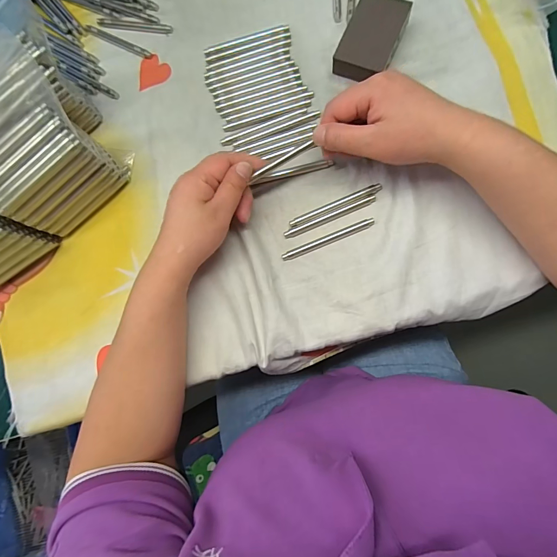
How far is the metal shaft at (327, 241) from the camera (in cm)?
33.2
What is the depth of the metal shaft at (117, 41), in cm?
38.4
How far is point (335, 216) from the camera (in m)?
0.332
